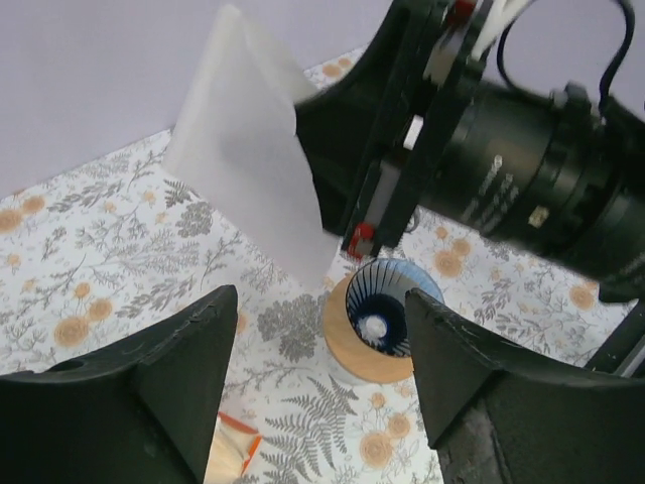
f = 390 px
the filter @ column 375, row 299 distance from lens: 42 centimetres
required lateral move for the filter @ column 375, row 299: Right
